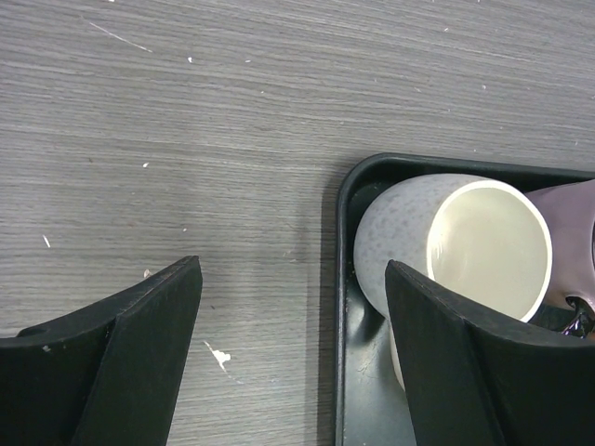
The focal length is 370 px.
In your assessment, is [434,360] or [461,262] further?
[461,262]

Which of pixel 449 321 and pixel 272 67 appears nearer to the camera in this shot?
pixel 449 321

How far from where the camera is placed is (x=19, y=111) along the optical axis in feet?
0.662

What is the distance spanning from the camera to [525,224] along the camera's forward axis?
0.635 feet

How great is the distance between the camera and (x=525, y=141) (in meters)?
0.296

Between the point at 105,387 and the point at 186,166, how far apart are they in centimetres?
16.8

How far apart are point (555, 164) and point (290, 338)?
0.866ft

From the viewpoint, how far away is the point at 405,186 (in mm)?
205

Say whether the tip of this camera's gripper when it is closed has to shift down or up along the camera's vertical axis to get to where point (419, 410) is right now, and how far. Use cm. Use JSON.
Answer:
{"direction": "down", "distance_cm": 3.8}

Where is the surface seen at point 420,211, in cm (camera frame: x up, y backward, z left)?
(0.6, -17.9, -6.0)

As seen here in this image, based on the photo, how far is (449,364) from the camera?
8.6 centimetres

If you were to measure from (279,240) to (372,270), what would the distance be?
6.7 centimetres

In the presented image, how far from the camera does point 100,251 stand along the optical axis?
0.210 meters

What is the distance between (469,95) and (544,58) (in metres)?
0.088

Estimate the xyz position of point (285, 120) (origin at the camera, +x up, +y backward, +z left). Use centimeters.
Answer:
(6.9, -24.3, 0.8)

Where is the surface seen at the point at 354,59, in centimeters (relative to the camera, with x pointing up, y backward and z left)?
(11.7, -25.8, -4.0)

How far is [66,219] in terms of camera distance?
0.676 ft

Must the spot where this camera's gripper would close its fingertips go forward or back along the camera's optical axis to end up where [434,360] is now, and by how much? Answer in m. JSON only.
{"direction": "back", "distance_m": 0.054}

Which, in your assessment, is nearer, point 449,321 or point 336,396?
point 449,321

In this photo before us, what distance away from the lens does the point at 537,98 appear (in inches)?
11.86

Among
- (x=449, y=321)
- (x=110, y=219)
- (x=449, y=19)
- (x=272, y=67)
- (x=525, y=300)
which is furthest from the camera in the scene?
(x=449, y=19)

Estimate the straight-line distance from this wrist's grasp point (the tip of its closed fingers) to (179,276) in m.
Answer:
0.047

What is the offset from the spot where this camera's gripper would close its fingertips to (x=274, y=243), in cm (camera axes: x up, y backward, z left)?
(0.4, -8.9, 1.3)

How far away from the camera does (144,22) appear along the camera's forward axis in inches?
8.70

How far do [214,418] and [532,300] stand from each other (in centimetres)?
19.5

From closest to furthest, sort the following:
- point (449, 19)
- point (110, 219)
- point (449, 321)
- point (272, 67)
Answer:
point (449, 321) → point (110, 219) → point (272, 67) → point (449, 19)

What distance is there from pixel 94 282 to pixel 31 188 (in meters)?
0.063
